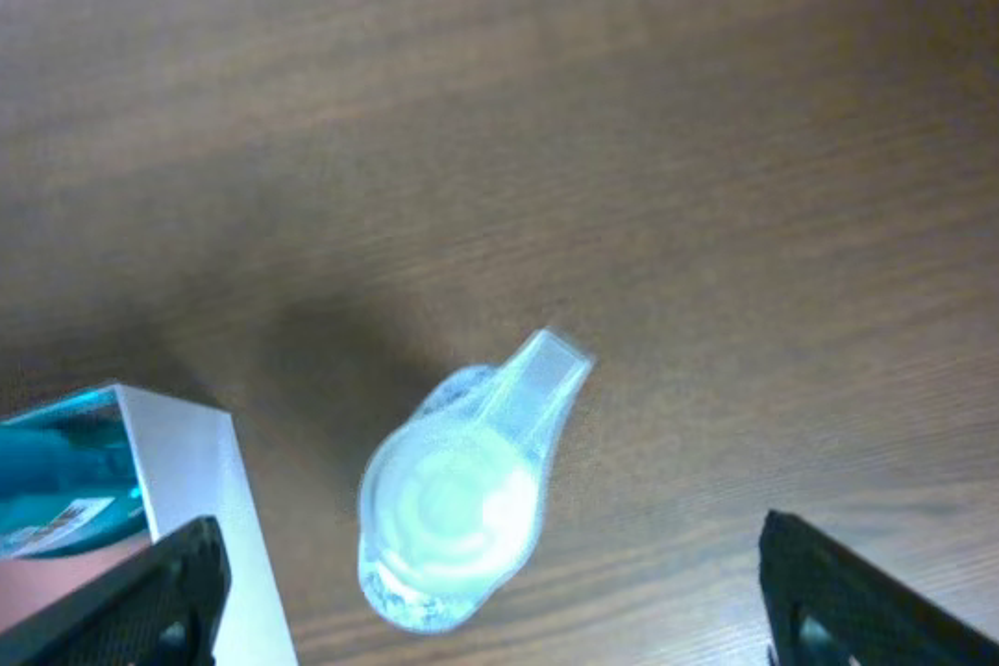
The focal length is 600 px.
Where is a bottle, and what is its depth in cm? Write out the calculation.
Pixel: (456, 478)
Endpoints: (379, 450), (542, 500)
Apparent size = sqrt((542 - 379)**2 + (500 - 450)**2) = 170 px
True size ~ 3.4 cm
Distance from the camera = focal length * true size / apparent size = 600 * 3.4 / 170 = 12.0 cm
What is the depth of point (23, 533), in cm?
17.1
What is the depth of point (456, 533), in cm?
11.3
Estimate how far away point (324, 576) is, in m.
0.268
